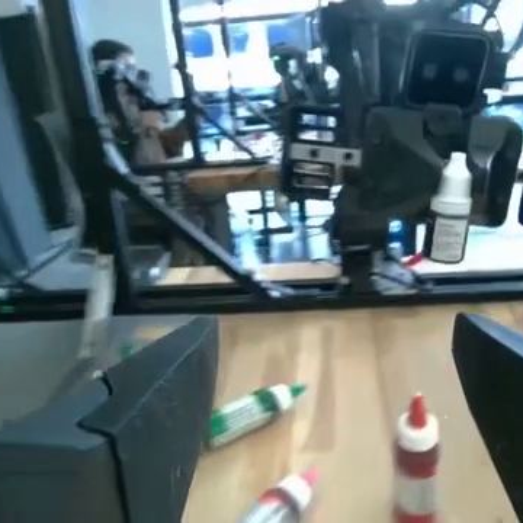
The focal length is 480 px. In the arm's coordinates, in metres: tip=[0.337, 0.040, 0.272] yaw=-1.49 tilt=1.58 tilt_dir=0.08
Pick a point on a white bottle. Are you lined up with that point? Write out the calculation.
White bottle: at (451, 208)
Spot straight below the gripper: below the image
Error right in the image ≈ 0.052 m
Error up in the image ≈ 0.099 m
Image right, in the arm's axes = (cos(yaw), sin(yaw)) = (cos(-1.49), sin(-1.49)) = (0.081, -0.997)
Image up, in the arm's axes = (-sin(yaw), cos(yaw)) = (0.997, 0.081)
Move = error right × image right + error up × image up = 0.052 × (0.081, -0.997) + 0.099 × (0.997, 0.081) = (0.103, -0.044) m
Goal = tip + move = (0.337, 0.040) + (0.103, -0.044) = (0.440, -0.004) m
Distance to move = √(0.103² + (-0.044)²) = 0.112 m
Lined up (within 0.02 m)? 0.112 ≥ 0.02, so no
